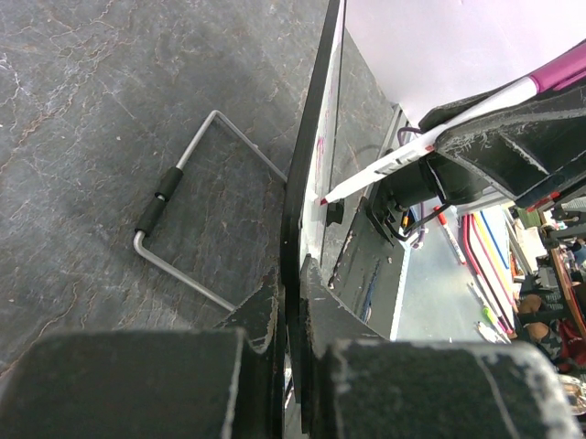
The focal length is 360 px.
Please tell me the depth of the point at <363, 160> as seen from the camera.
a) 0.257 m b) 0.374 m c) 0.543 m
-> c
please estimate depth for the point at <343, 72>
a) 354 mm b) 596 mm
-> b
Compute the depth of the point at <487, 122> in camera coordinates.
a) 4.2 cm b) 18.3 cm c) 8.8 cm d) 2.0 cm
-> b
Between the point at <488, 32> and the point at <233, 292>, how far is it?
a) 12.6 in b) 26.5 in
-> b
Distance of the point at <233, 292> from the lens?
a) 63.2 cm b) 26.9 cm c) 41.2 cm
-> b
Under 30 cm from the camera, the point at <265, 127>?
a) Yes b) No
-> b
